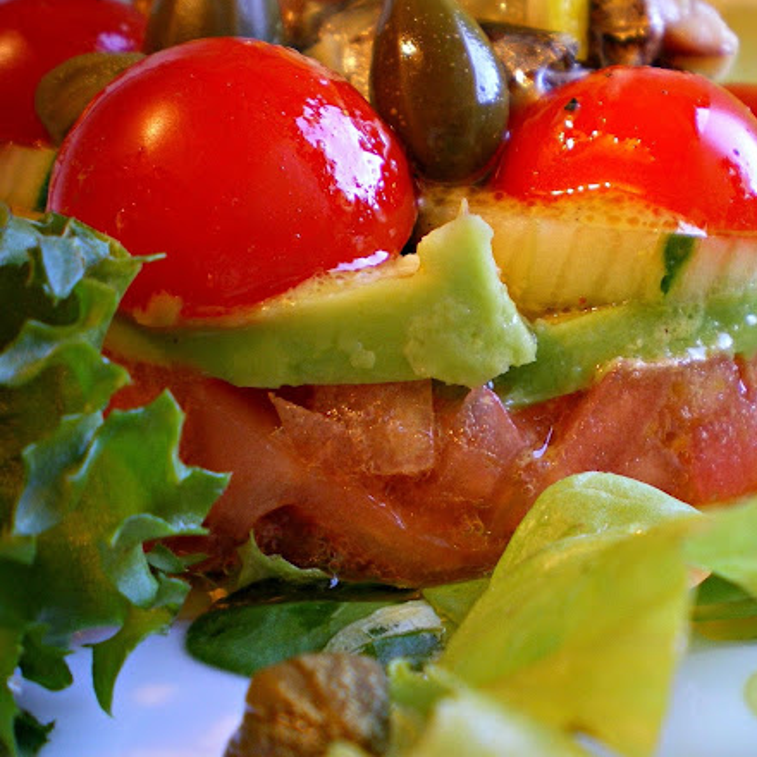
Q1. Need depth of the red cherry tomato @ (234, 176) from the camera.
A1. 14.5 cm

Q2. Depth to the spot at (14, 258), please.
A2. 13.1 cm

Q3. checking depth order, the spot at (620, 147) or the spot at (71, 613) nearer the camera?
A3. the spot at (71, 613)

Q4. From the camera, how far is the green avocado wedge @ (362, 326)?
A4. 14.6 cm

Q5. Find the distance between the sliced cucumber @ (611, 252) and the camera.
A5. 15.3 cm

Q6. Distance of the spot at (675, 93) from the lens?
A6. 15.9 cm

